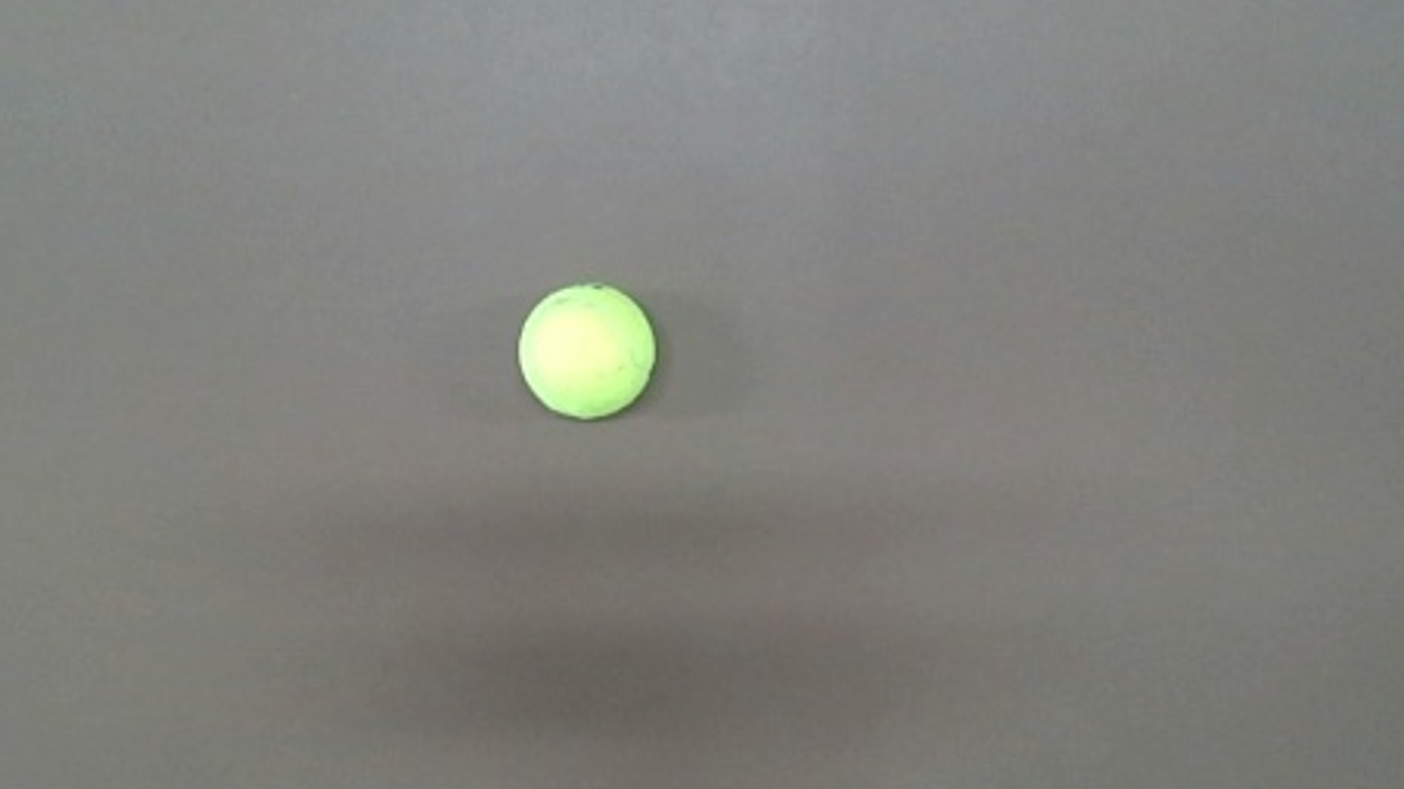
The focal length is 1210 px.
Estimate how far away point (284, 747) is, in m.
0.666
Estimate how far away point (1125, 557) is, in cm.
63.2
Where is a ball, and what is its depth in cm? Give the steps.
Pixel: (588, 349)
Edge pixels: (517, 352), (656, 352)
Apparent size = 656 - 517 = 139 px
Actual size ≈ 6.7 cm
Distance = focal length × actual size / apparent size = 1210 × 6.7 / 139 = 58.3 cm
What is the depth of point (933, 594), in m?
0.639
